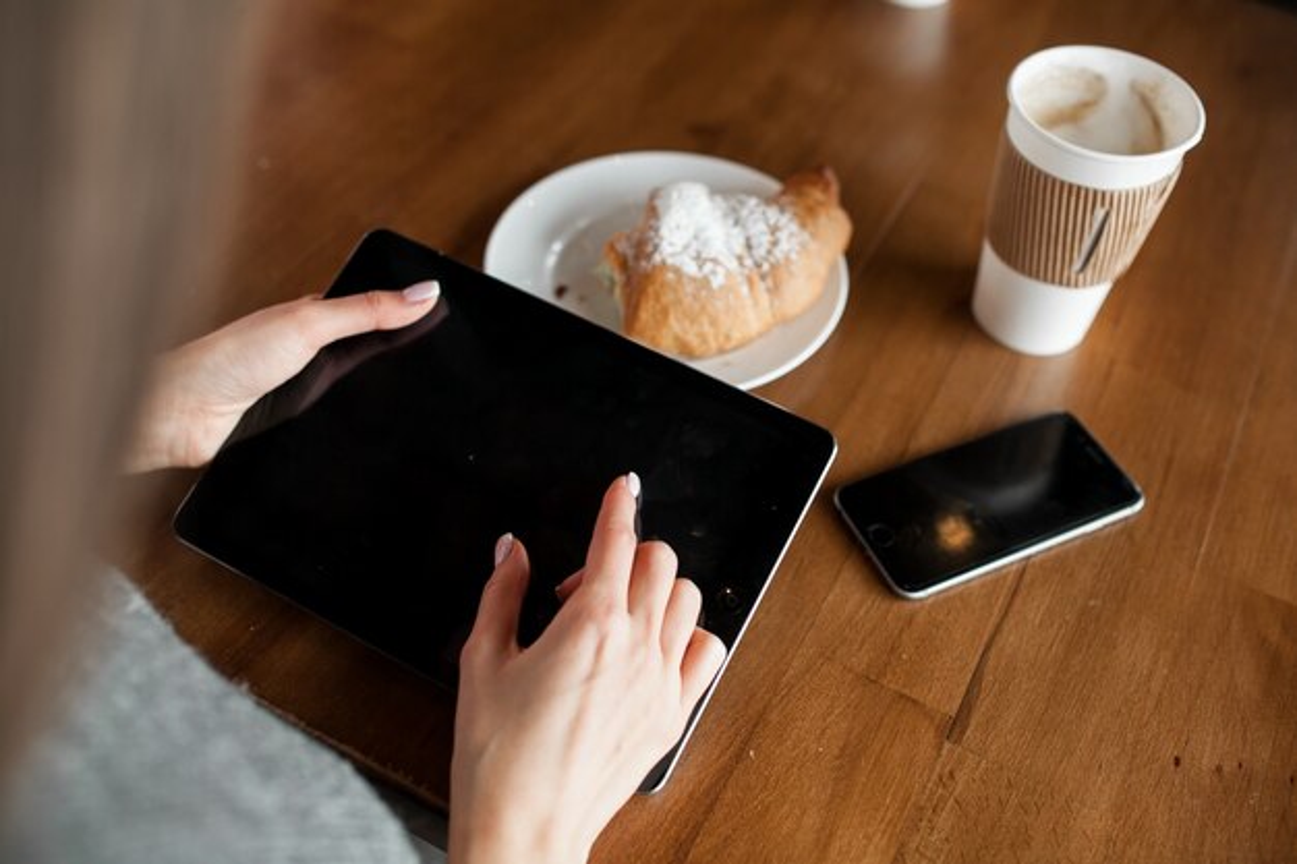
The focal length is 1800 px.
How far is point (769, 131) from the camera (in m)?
1.017
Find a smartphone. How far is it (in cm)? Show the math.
Location: (987, 504)
Opposite edges: (858, 537), (1123, 471)
Size in pixels = sqrt((1123 - 858)^2 + (537 - 471)^2) = 273 px
Physical size ≈ 12.6 cm
Distance from the camera = focal length * physical size / size in pixels = 1800 * 12.6 / 273 = 83.1 cm
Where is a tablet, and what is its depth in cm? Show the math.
Location: (492, 467)
Opposite edges: (199, 479), (827, 461)
Size in pixels = sqrt((827 - 199)^2 + (479 - 461)^2) = 628 px
Physical size ≈ 28.1 cm
Distance from the camera = focal length * physical size / size in pixels = 1800 * 28.1 / 628 = 80.5 cm
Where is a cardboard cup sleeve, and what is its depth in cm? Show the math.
Location: (1068, 222)
Opposite edges: (989, 212), (1146, 233)
Size in pixels = sqrt((1146 - 989)^2 + (233 - 212)^2) = 158 px
Physical size ≈ 7.5 cm
Distance from the camera = focal length * physical size / size in pixels = 1800 * 7.5 / 158 = 85.4 cm
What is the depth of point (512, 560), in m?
0.765
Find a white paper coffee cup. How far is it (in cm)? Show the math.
Location: (1076, 189)
Opposite edges: (1014, 347), (1130, 54)
Size in pixels = sqrt((1130 - 1014)^2 + (347 - 54)^2) = 315 px
Physical size ≈ 15.1 cm
Distance from the camera = focal length * physical size / size in pixels = 1800 * 15.1 / 315 = 86.3 cm
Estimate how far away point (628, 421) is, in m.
0.821
